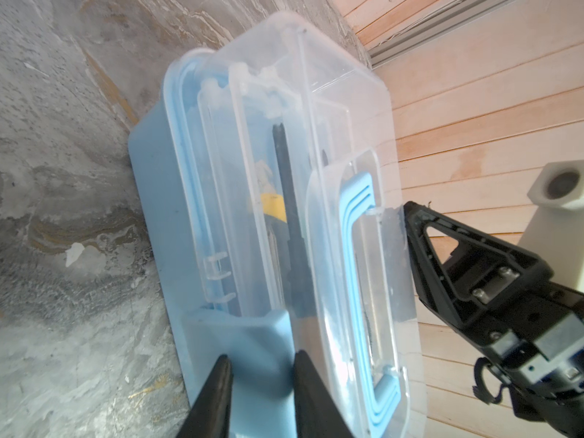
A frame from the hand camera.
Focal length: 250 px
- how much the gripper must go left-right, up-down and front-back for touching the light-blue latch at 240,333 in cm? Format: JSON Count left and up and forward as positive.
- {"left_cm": 0.7, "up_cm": 1.6, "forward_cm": 0.2}
